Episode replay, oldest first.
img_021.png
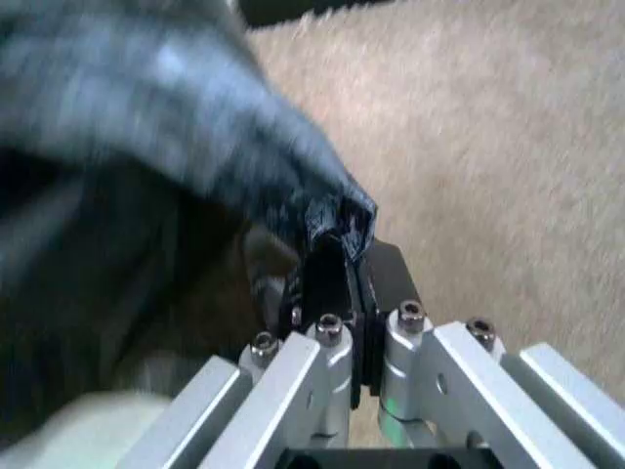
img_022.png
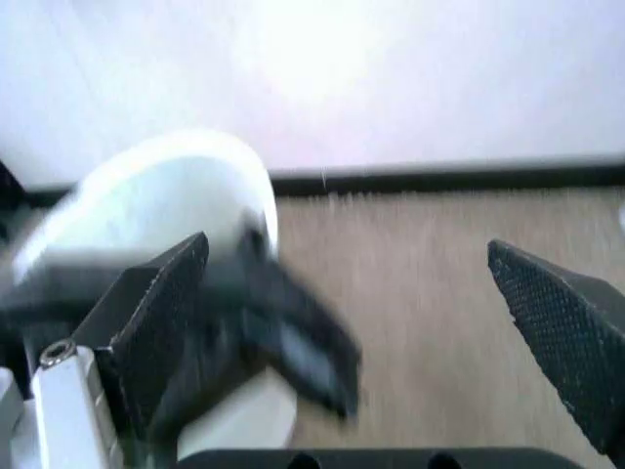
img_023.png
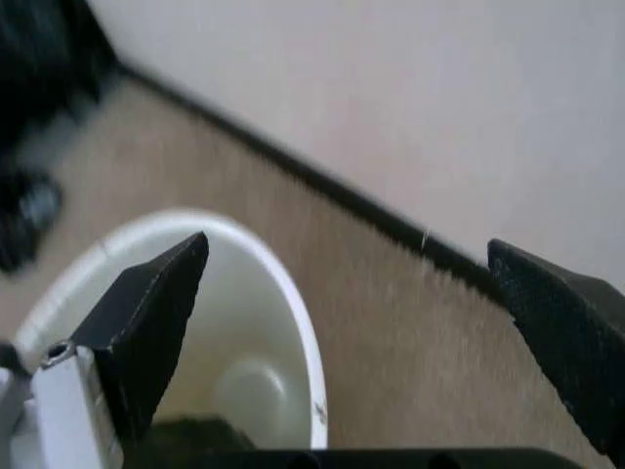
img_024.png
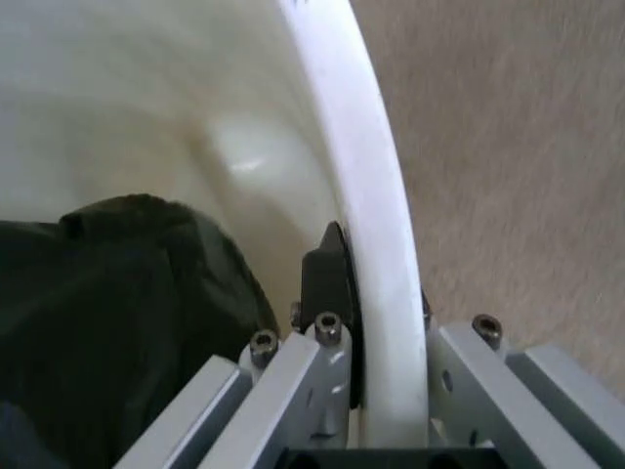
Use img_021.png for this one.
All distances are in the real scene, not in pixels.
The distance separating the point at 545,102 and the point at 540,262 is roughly 17.1 cm.
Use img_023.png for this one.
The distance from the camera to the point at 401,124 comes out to 39.8 cm.
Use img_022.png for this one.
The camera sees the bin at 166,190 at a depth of 40.1 cm.
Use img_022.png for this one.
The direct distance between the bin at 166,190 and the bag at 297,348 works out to 26.0 cm.
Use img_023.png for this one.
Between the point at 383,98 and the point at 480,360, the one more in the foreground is the point at 383,98.
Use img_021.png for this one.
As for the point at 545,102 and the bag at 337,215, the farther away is the point at 545,102.
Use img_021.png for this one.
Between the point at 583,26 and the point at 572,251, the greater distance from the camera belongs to the point at 583,26.
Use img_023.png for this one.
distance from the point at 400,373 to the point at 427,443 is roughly 7.7 cm
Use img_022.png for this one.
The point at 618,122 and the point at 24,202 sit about 128.4 cm from each other.
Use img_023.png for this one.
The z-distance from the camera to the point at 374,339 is 49.9 cm.
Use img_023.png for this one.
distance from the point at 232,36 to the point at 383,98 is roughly 24.9 cm
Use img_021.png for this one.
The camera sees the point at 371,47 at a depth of 47.6 cm.
